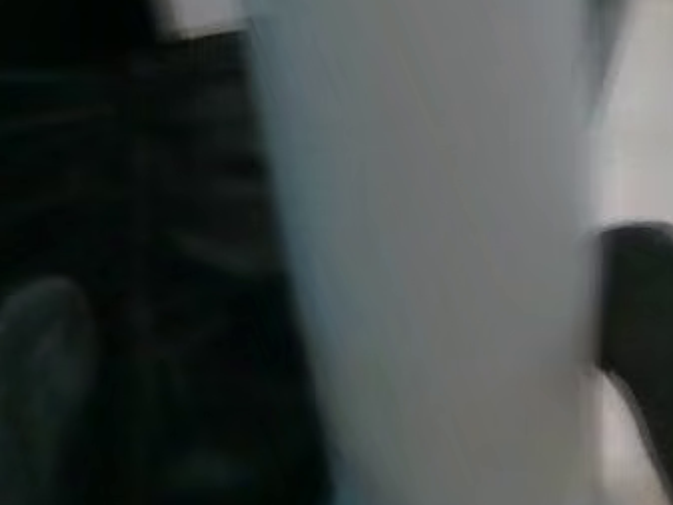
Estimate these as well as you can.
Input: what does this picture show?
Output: a wide pale grey shape runs down the middle, with a very dark area on the left and a dark rounded shape against a bright background on the right.
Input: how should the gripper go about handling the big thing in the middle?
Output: hold off on grasping it until a clearer view shows what it is.
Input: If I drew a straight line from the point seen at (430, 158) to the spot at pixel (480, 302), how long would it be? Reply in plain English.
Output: ~1.7 cm
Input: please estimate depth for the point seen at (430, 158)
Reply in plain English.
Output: I'd say 8.1 cm.
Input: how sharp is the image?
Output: very blurry
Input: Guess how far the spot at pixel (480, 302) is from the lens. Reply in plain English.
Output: The camera is 8.8 cm from the spot at pixel (480, 302).
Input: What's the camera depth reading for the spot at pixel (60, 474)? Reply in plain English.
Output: About 8.3 cm from the camera.
